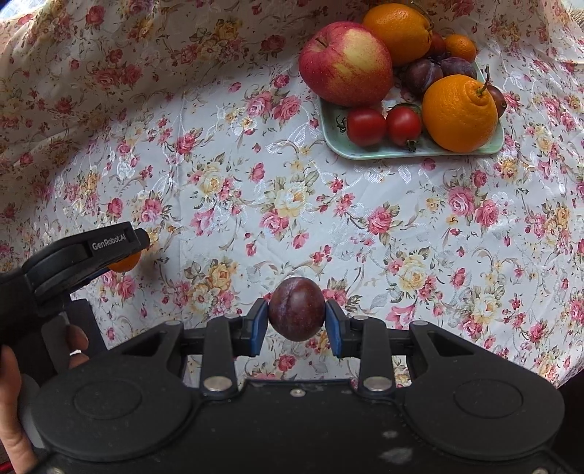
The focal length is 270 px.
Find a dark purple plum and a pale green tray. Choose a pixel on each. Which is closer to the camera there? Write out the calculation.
Dark purple plum: pixel (296, 313), depth ~ 12.1 cm
Pale green tray: pixel (334, 144), depth ~ 21.5 cm
Depths: 12.1 < 21.5
Closer to the camera: dark purple plum
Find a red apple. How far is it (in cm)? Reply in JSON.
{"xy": [345, 64], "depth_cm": 15.9}
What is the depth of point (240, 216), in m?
0.229
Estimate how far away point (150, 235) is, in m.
0.238
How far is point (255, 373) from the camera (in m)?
0.221
